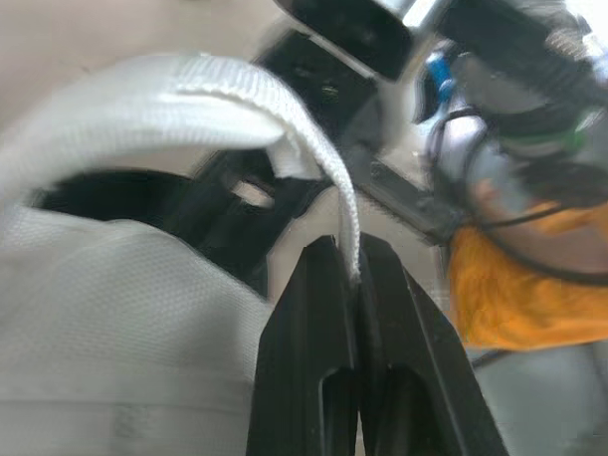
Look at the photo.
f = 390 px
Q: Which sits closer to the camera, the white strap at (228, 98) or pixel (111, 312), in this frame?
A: white strap at (228, 98)
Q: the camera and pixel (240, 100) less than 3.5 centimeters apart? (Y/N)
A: N
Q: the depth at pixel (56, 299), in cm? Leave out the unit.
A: 8.5
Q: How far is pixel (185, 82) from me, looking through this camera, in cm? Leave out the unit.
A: 6.1
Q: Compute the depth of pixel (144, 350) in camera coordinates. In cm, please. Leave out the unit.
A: 8.5
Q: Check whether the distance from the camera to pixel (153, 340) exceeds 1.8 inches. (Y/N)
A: Y
